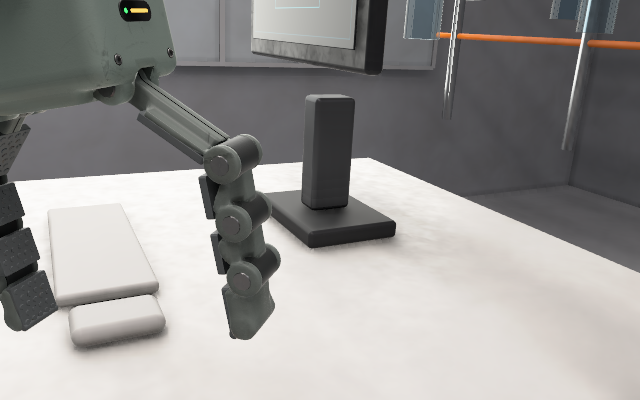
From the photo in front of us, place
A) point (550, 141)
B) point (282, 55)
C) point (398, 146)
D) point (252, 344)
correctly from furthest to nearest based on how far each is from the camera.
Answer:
point (550, 141) > point (398, 146) > point (282, 55) > point (252, 344)

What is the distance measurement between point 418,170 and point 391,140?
358 mm

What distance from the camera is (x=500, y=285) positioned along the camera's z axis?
40.40 inches

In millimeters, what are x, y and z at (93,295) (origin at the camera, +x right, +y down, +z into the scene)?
(-364, 154, 879)

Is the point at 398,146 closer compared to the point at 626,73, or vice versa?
the point at 398,146

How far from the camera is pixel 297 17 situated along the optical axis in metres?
1.123

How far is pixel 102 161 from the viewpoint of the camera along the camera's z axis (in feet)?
9.964

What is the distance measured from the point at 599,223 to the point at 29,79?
4.246m

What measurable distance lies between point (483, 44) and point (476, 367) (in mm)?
3646

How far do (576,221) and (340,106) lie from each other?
10.696ft

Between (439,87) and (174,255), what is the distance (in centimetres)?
321.0

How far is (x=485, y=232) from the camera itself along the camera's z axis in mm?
1300

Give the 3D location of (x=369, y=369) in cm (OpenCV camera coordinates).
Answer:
(6.8, 23.3, 75.0)

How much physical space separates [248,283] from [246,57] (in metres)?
3.108

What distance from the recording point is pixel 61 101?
0.209 meters

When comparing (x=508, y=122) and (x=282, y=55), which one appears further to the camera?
(x=508, y=122)

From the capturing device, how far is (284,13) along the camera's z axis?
3.868 ft

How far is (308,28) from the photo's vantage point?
42.66 inches

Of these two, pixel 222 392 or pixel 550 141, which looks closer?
pixel 222 392

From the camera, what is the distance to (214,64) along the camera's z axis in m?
3.091

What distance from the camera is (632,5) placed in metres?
4.215

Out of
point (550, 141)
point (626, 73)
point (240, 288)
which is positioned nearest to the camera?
point (240, 288)

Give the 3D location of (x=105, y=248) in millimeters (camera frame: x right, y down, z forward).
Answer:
(-409, 92, 1042)
